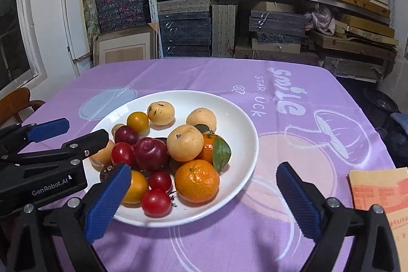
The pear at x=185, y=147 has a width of 0.043m.
